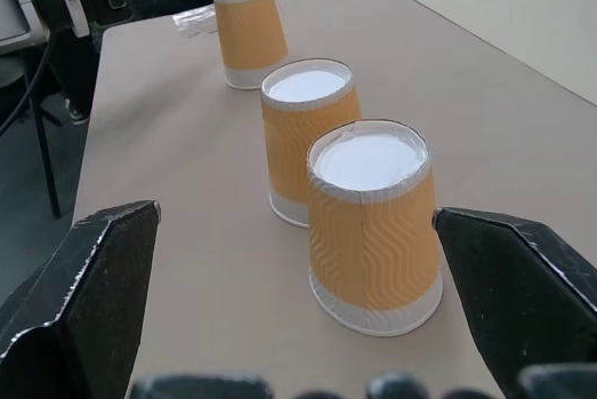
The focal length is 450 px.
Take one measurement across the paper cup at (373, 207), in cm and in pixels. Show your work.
Actual size ≈ 10.3 cm
Edges: (372, 120), (376, 335)
Size in the image = √((376 − 372)² + (335 − 120)²) = 215 px
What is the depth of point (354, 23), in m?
0.538
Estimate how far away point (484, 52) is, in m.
0.429
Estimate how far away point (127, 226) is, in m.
0.080
